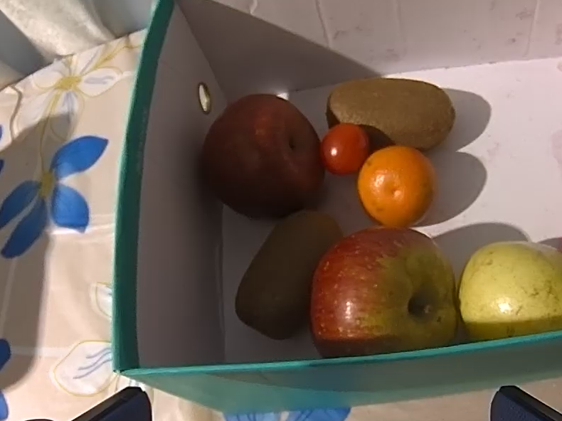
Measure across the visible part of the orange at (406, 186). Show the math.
Real size ≈ 3.9 cm
Opposite edges: (357, 186), (435, 186)
Size in pixels = 435 - 357 = 78 px
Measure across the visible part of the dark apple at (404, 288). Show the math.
Real size ≈ 6.1 cm
Opposite edges: (311, 296), (455, 284)
Size in pixels = √((455 - 311)² + (296 - 284)²) = 144 px
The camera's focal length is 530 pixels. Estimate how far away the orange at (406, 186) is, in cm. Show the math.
Depth = focal length · real size / size in pixels = 530 · 3.9 / 78 = 26.5 cm
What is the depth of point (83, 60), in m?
0.394
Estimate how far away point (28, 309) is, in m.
0.311
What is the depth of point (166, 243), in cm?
22.1
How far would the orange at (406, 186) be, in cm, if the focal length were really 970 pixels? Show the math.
Depth = focal length · real size / size in pixels = 970 · 3.9 / 78 = 48.5 cm
